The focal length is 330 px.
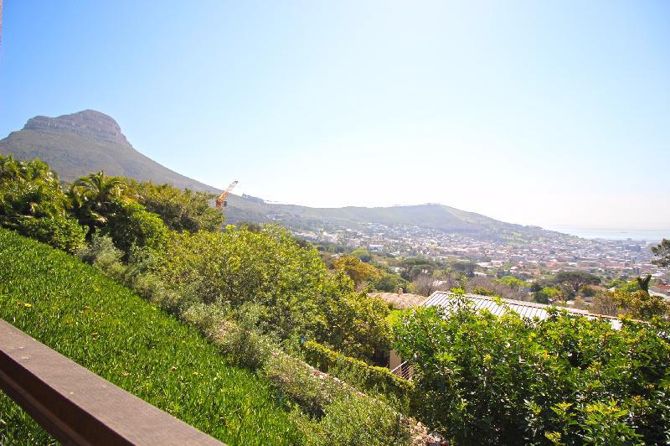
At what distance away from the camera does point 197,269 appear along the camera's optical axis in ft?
37.5

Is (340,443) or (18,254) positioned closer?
(340,443)

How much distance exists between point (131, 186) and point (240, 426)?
22922 mm

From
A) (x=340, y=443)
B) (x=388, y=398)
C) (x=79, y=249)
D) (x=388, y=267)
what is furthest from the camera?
(x=388, y=267)

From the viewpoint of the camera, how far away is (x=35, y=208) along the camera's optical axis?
1208 centimetres

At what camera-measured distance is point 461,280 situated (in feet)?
22.1

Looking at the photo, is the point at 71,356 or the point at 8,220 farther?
the point at 8,220

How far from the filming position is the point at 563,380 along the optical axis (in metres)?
3.91

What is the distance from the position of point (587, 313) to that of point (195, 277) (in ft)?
54.5

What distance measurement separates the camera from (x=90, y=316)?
219 inches

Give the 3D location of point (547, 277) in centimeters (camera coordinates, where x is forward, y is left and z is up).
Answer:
(7775, -4968, -1284)

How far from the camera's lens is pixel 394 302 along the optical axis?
1181 inches

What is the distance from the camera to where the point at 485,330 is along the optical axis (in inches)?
180

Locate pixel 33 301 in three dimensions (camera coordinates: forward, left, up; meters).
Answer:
(5.34, 4.85, -1.26)

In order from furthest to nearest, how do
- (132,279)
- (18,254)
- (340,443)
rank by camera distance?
(132,279) → (18,254) → (340,443)

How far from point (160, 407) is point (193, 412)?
0.38 meters

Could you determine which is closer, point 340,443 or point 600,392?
point 600,392

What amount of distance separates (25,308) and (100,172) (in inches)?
528

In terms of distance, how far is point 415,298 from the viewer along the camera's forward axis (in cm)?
3216

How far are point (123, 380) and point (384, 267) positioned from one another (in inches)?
2801

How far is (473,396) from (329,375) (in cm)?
286

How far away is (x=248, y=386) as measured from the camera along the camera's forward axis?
539 centimetres

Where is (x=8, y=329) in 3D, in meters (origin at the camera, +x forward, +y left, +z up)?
(1.21, 1.19, -0.38)
